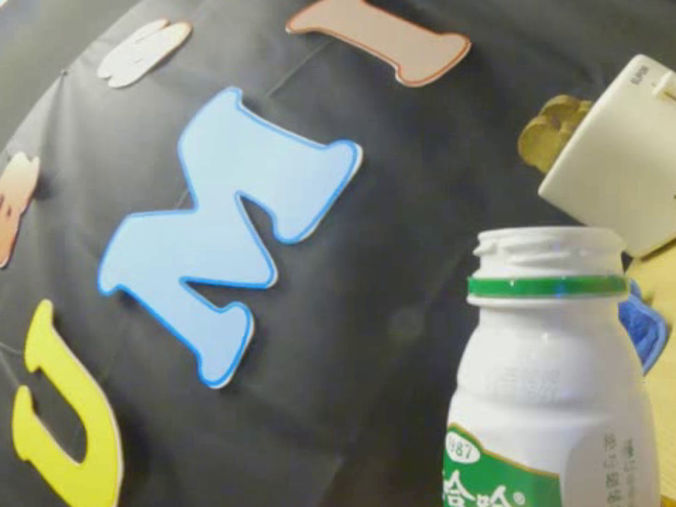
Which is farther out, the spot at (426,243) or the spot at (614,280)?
spot at (426,243)
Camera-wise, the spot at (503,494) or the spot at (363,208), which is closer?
spot at (503,494)
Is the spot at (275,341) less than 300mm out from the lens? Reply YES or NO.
NO
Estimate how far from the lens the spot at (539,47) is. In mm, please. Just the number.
569
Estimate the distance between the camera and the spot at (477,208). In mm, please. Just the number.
523
